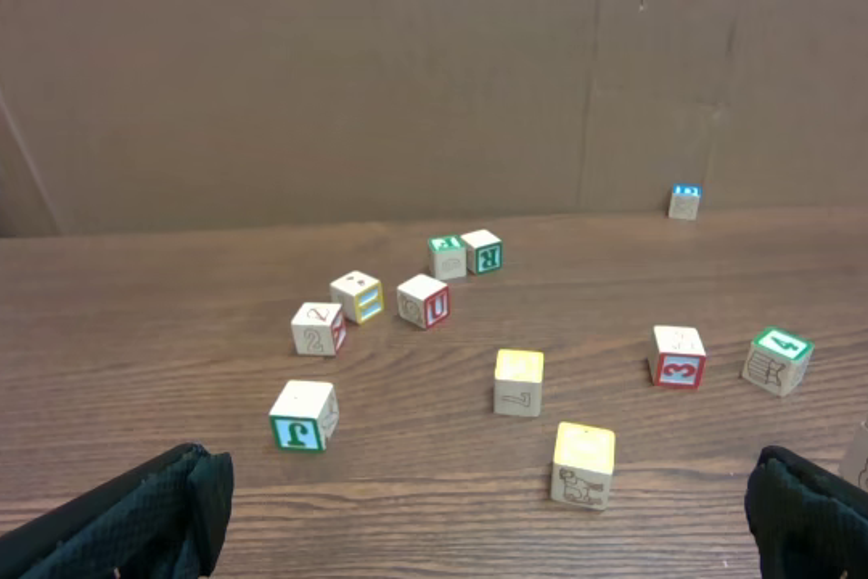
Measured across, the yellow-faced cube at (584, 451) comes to 30mm.
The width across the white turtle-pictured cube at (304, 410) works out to 40mm.
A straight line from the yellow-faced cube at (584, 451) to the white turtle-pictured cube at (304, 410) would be 160mm long.
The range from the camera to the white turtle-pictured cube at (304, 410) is 304mm.
